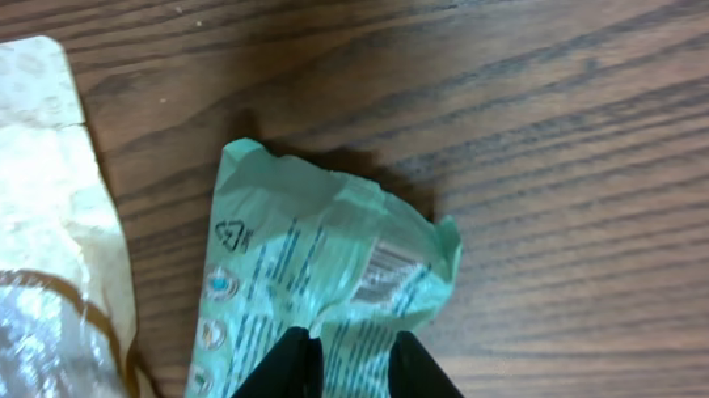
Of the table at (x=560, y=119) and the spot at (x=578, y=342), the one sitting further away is the spot at (x=578, y=342).
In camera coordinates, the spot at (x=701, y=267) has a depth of 14.5 centimetres.
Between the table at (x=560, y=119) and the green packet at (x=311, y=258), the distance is 8.6 centimetres.
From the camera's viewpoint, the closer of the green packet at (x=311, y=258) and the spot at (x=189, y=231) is the green packet at (x=311, y=258).
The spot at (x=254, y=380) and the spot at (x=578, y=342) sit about 13.9 centimetres from each other.
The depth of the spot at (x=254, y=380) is 6.8 centimetres.
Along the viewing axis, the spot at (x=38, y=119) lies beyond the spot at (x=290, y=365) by 5.7 centimetres.
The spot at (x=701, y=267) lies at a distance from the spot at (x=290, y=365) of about 14.8 centimetres.
